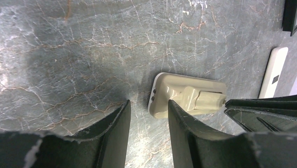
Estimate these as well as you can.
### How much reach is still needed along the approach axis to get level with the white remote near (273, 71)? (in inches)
6 inches.

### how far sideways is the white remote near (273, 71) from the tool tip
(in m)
Right 0.28 meters.

